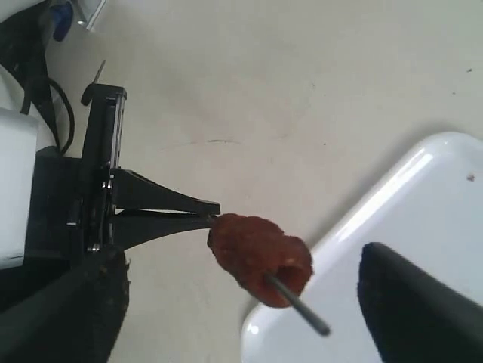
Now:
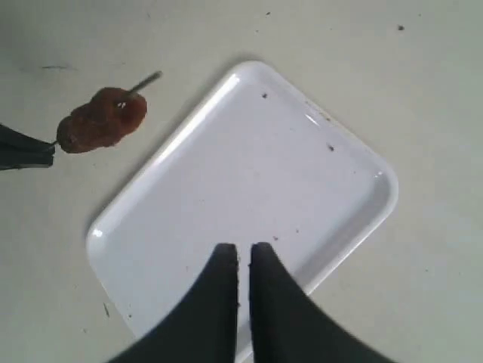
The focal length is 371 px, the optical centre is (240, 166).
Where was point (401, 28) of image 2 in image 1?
out of view
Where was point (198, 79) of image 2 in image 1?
[372, 154]
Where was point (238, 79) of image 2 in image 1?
[430, 156]
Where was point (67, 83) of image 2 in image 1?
[232, 159]
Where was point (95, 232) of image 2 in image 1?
[250, 327]
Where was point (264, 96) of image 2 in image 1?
[470, 178]
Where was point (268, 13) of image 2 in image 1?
[469, 70]
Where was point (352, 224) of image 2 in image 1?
out of view
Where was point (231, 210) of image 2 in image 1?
hidden
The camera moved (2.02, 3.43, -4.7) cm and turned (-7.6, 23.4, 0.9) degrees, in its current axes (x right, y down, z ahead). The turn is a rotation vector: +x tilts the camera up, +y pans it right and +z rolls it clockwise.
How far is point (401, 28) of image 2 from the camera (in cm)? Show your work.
Same point in image 1: out of view, so can't triangulate
Depth ≈ 30.9 cm
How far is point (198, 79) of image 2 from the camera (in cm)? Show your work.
Same point in image 1: (372, 154)
Lens distortion: small
Without the rotation = (372, 154) rotated by (7.6, -23.4, -0.9) degrees = (215, 105)
Parallax in y = 105 - 79 = 26 px
Pixels from centre = 105 - 166 = -61 px
Depth = (focal length * move down - pixels from centre * move ahead) / parallax = (371 * 3.43 - (-61) * (-4.7)) / 26 = (1272.53 - 286.7) / 26 = 985.83 / 26 = 37.9 cm
